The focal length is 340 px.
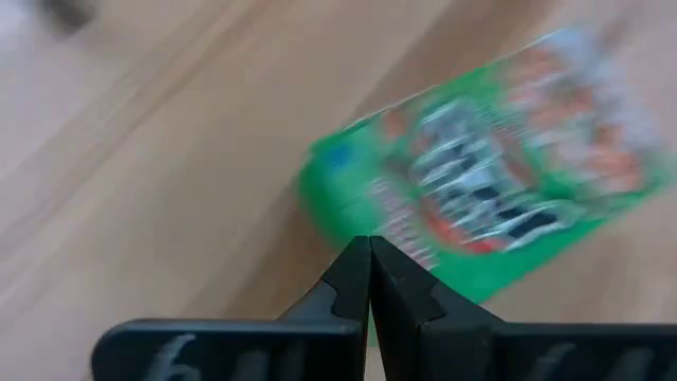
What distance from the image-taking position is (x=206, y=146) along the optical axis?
0.491 feet

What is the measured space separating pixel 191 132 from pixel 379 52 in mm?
96

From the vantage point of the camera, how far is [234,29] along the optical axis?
0.159 metres

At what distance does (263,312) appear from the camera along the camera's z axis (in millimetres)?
143

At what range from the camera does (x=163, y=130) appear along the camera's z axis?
0.148m

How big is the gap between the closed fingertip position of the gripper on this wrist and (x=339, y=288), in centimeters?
4.1

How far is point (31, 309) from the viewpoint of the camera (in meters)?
0.131

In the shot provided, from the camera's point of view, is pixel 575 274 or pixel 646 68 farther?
pixel 646 68

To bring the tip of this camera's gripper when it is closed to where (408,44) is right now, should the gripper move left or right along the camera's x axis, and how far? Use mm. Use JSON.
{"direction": "right", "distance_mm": 24}

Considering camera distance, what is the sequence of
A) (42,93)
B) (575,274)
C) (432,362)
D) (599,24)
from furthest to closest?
(599,24) > (575,274) > (42,93) > (432,362)

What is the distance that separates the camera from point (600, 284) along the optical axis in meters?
0.168

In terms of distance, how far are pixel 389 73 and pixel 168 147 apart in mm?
108

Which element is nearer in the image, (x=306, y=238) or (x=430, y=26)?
(x=306, y=238)

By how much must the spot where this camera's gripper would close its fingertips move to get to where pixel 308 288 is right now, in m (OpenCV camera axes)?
(-0.024, 0.022, 0.038)

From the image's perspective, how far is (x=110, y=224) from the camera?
0.139 metres

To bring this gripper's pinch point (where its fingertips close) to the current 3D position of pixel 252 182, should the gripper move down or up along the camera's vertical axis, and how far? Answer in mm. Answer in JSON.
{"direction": "up", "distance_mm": 24}

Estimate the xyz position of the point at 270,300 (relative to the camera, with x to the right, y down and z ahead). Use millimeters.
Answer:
(-30, 45, 144)

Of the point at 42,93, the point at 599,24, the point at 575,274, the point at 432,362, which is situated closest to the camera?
the point at 432,362

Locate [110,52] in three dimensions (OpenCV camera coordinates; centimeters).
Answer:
(-10.1, -6.2, 14.9)

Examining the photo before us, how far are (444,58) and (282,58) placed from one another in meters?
0.081

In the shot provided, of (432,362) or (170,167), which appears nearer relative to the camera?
(432,362)

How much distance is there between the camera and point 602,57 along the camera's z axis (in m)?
0.189

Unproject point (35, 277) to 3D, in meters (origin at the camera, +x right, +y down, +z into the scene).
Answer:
(-0.119, 0.033, 0.132)

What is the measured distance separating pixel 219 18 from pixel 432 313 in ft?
0.525

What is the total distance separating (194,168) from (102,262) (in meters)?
0.052

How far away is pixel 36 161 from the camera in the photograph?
0.138 meters

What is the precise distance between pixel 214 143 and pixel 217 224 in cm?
3.6
